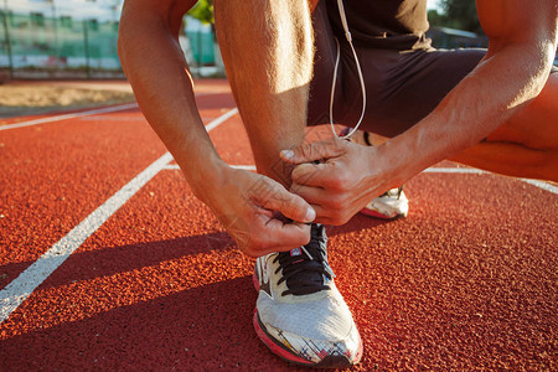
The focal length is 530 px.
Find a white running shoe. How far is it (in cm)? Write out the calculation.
Pixel: (304, 308)
Endpoints: (282, 252), (329, 367)
Span in pixels = √((329 - 282)² + (367 - 252)²) = 124 px
Actual span ≈ 13.0 cm
Distance = focal length × actual span / span in pixels = 530 × 13.0 / 124 = 55.6 cm
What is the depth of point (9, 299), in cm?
59.9
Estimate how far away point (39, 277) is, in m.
0.643
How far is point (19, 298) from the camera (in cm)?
60.2
